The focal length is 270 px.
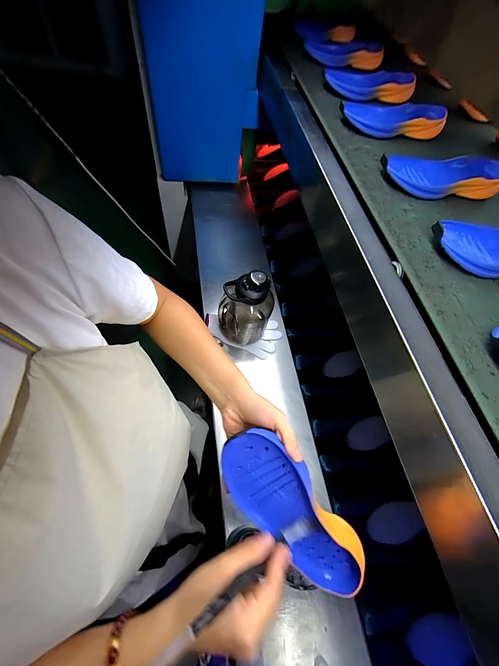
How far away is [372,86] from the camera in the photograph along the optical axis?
2.171 feet

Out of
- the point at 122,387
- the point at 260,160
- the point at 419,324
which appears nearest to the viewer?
the point at 122,387

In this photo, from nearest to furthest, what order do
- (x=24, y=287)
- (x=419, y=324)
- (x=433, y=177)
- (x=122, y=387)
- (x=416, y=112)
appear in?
1. (x=24, y=287)
2. (x=122, y=387)
3. (x=419, y=324)
4. (x=433, y=177)
5. (x=416, y=112)

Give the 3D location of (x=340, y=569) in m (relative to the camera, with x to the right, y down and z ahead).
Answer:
(0.117, 0.302, 0.345)

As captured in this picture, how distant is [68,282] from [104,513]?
0.190m

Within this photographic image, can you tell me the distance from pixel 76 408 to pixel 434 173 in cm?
70.9

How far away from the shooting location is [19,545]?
0.151m

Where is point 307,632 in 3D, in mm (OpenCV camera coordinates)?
(108, 558, 503)

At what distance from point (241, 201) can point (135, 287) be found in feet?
3.057

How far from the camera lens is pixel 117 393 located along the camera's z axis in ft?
0.806

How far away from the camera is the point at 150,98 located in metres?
0.816

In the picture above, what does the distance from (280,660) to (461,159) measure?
0.997 metres

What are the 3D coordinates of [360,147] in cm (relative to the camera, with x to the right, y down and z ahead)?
(23.8, -39.7, 57.8)

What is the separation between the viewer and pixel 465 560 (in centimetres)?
35.9

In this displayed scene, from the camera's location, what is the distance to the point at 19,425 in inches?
6.47

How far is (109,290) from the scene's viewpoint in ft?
0.793

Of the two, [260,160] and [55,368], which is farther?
[260,160]

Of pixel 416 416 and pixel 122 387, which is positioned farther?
pixel 416 416

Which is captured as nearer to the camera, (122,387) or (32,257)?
(32,257)

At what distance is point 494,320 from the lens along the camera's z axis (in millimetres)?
374

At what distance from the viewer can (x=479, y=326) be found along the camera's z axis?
362mm

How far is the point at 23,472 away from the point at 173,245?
4.101ft

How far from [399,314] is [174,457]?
0.330 m
